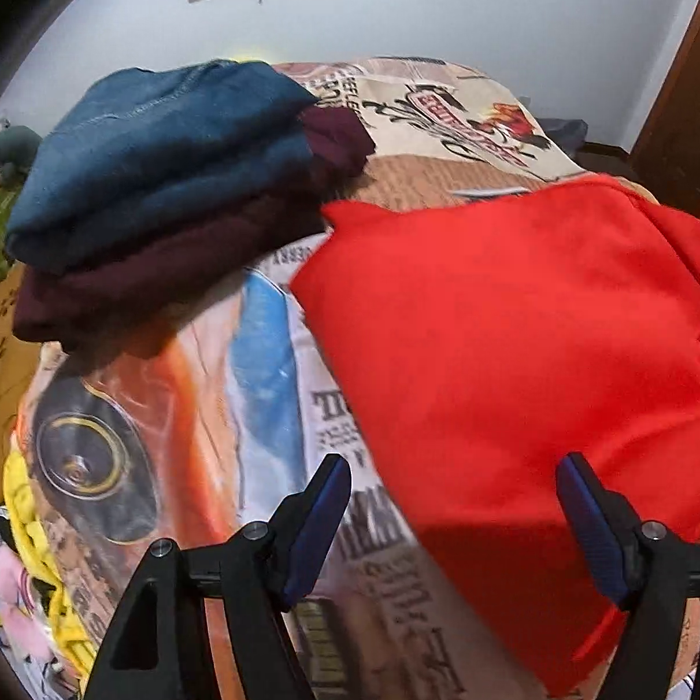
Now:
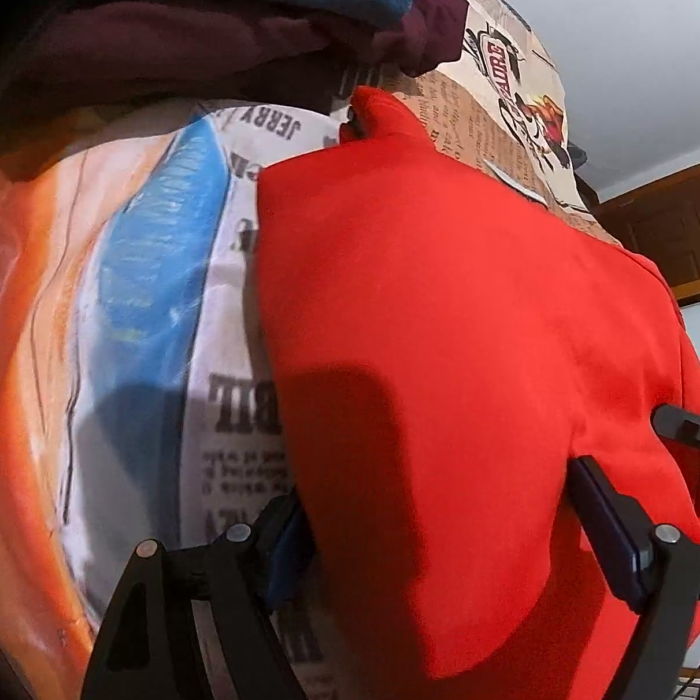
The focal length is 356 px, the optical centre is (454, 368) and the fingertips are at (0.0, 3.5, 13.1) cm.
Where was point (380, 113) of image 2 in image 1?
[336, 218]
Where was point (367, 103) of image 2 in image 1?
[329, 216]
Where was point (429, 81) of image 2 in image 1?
[376, 168]
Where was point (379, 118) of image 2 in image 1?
[337, 222]
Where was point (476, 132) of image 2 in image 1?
[433, 178]
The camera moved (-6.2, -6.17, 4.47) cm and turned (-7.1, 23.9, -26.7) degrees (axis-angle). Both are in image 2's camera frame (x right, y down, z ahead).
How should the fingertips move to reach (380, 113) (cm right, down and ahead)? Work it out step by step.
Match in image 1: (336, 218)
Lens distortion: too large to triangulate
Depth ≈ 11.8 cm
Right of the camera ≈ -3.1 cm
Down from the camera ≈ -10.7 cm
From the fingertips = (right, down, depth) - fingertips = (-3.1, -10.7, 11.8) - (0.0, 3.5, 13.1) = (-3.1, -14.2, -1.3) cm
Between the fingers? no
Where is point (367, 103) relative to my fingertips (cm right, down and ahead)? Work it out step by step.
Match in image 1: (329, 216)
Lens distortion: too large to triangulate
Depth ≈ 11.9 cm
Right of the camera ≈ -3.8 cm
Down from the camera ≈ -11.5 cm
From the fingertips = (right, down, depth) - fingertips = (-3.8, -11.5, 11.9) - (0.0, 3.5, 13.1) = (-3.8, -15.0, -1.2) cm
Between the fingers? no
